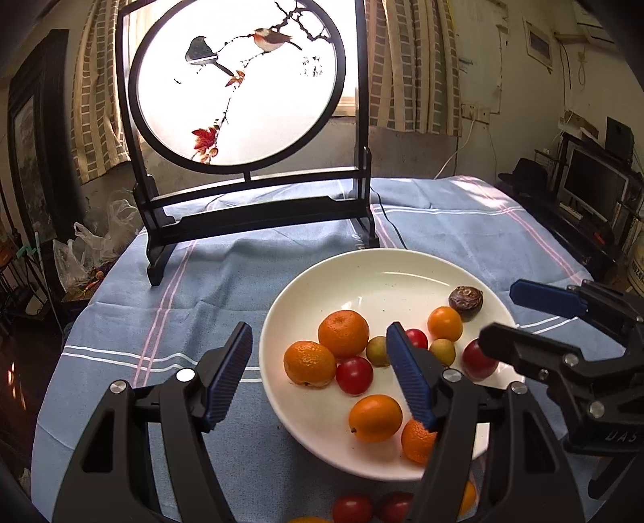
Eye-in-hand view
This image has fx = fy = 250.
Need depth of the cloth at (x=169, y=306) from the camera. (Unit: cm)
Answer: 27.9
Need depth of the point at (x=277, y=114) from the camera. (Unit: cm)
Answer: 28.8
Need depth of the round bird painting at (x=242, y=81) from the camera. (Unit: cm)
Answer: 24.7
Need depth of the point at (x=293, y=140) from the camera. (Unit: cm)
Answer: 31.5
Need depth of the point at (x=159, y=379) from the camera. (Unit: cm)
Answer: 19.7
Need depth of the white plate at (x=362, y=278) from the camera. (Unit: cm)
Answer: 29.5
